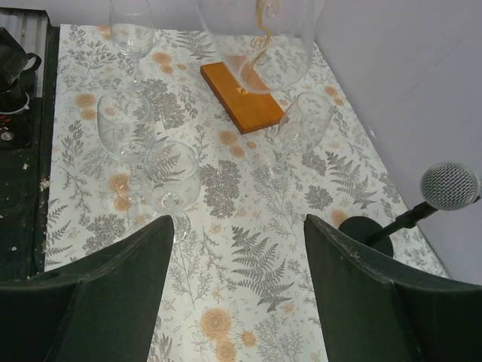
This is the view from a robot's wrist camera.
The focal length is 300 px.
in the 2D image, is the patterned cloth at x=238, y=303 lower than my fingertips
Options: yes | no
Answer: yes
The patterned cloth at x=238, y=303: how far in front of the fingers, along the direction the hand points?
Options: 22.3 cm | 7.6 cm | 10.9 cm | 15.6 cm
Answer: 7.6 cm
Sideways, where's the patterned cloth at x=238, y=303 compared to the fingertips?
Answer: 0.4 cm left
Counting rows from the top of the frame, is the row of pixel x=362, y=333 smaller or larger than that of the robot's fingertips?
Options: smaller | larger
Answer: larger
